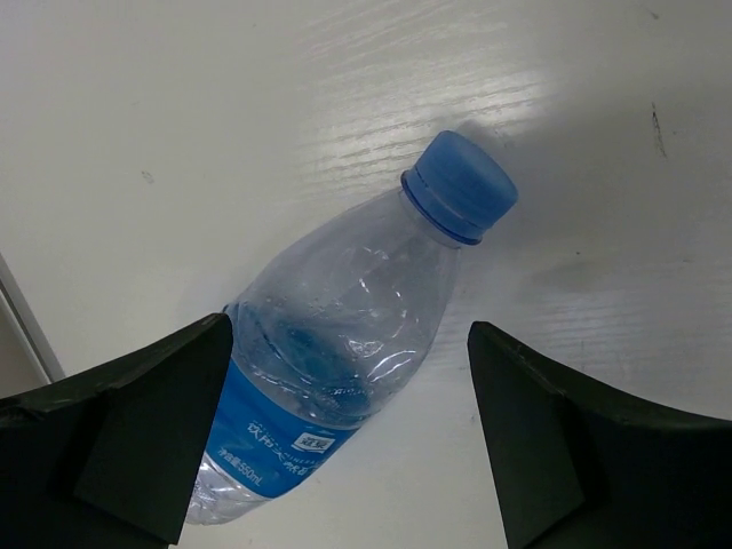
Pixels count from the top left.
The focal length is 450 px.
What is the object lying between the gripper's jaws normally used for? Holding drinking water
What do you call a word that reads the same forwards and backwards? A palindrome
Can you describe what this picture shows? A clear plastic bottle with a blue cap and blue label lies on a pale, wood-grained surface between two black gripper jaws.
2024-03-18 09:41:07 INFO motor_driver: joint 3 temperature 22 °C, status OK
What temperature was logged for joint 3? The logged temperature for joint 3 was 22 °C.
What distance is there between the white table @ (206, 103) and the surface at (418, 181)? 115 mm.
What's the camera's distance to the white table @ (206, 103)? 197 mm.
